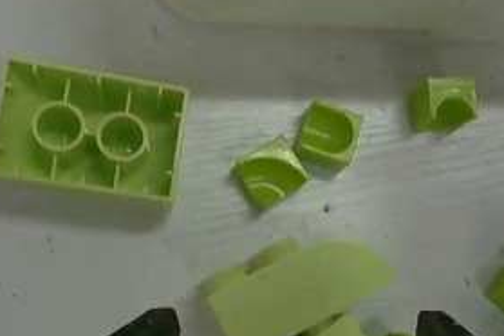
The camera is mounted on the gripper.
If someone looked at this image through the back of the sheet, on which side of the lime-green lego at 71,129 would they see the green lego at 445,103, right or left?
left

To slide the lime-green lego at 71,129 toward the green lego at 445,103, which way should I push it, right or left, from the camera's view?
right

